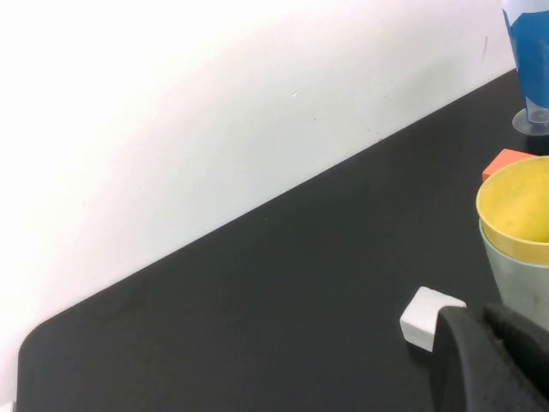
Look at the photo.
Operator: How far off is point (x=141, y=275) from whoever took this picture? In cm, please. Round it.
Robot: 58 cm
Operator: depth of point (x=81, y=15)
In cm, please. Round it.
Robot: 43 cm
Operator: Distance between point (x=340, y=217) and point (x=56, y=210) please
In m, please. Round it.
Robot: 0.28 m
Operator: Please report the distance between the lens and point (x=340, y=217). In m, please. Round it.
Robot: 0.54 m
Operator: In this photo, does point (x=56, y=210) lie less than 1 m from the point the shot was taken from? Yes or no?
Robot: Yes
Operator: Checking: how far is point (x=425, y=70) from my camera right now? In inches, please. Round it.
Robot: 24 in
